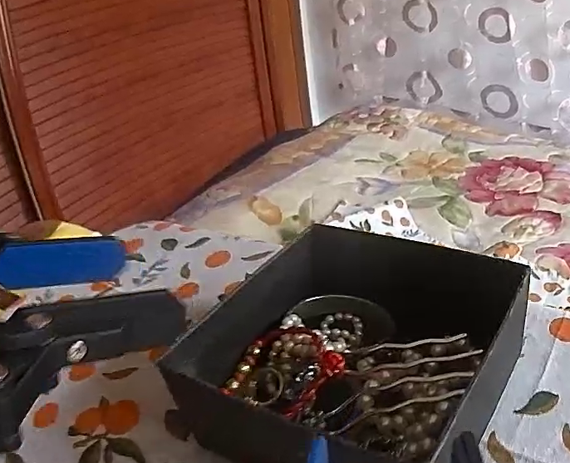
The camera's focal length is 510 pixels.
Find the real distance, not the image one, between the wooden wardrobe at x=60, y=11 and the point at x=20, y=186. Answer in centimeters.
34.2
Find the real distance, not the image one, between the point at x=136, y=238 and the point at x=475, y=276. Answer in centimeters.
33.2
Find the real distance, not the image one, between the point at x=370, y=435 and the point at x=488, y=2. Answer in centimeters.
199.4
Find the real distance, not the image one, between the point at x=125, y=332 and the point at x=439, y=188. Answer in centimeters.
100.5
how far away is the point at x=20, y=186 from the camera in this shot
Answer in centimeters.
90.4
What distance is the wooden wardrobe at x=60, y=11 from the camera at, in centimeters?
86.9
